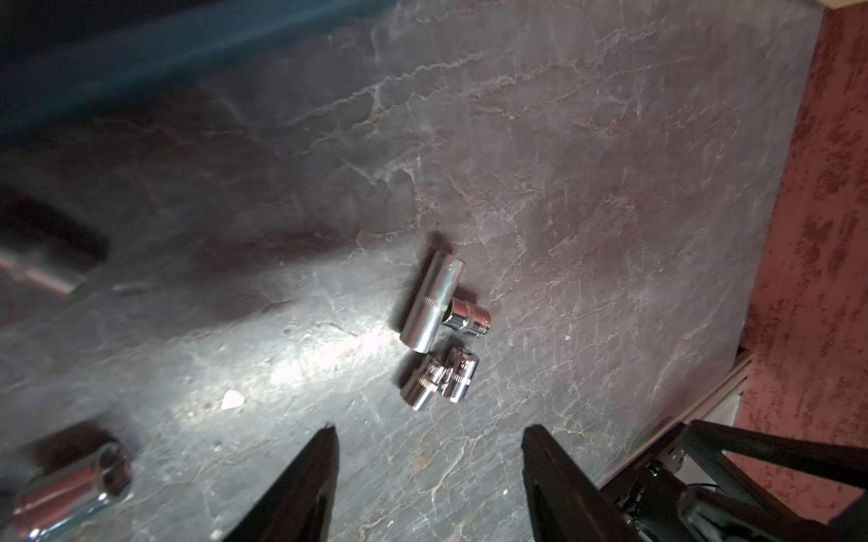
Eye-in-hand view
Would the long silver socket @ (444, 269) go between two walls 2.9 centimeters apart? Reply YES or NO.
YES
